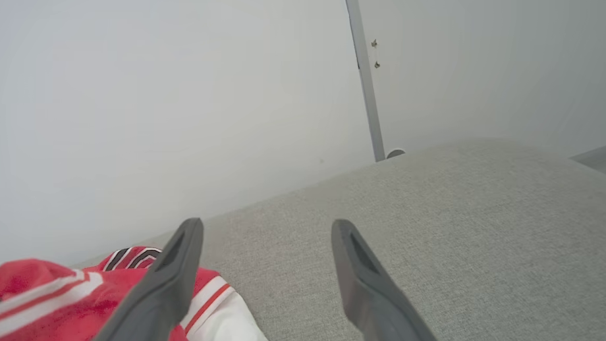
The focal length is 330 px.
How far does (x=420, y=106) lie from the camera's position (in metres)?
0.65

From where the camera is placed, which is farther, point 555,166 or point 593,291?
point 555,166

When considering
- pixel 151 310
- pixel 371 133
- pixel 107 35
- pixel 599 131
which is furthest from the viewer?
pixel 599 131

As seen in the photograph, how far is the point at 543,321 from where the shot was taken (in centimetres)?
21.3

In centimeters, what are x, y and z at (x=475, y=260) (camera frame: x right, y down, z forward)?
(13.1, 6.9, 26.3)

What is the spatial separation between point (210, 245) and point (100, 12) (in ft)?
1.23

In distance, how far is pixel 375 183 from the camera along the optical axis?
40.2 cm

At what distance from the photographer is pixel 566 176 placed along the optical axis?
1.104ft

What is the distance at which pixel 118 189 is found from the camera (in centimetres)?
53.3

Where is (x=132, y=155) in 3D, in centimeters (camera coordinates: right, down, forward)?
(-28.9, -2.5, 51.7)

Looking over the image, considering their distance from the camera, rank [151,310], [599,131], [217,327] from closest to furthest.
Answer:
[151,310] < [217,327] < [599,131]

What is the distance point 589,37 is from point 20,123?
1036 mm

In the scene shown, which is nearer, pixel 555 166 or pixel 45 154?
pixel 555 166

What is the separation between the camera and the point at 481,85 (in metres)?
0.66

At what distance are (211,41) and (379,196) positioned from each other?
340 millimetres

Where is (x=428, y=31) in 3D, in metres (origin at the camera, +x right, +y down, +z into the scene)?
(0.219, -0.245, 0.597)

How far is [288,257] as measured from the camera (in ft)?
1.01

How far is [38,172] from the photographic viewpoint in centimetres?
48.7

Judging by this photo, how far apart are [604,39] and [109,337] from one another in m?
0.93

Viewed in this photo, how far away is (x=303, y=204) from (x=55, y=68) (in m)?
0.42

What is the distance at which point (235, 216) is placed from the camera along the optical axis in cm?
41.6

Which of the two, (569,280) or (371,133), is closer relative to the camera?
(569,280)

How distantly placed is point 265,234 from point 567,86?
705mm
